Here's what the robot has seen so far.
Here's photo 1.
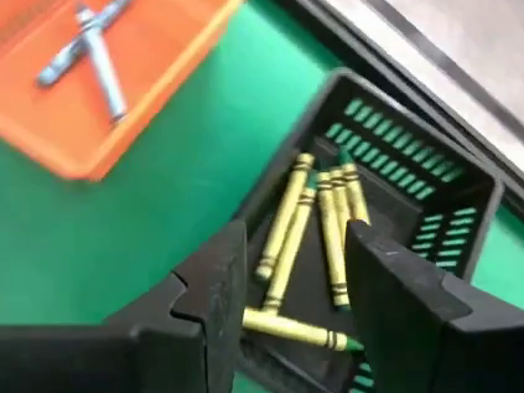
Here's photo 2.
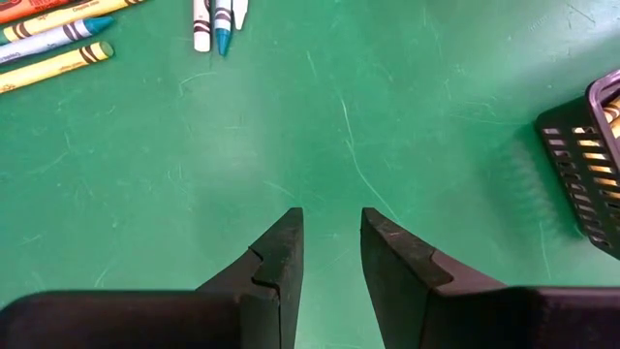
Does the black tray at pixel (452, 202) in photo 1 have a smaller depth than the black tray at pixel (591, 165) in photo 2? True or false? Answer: false
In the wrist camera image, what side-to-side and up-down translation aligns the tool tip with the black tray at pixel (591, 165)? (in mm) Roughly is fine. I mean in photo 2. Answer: right 130 / up 4
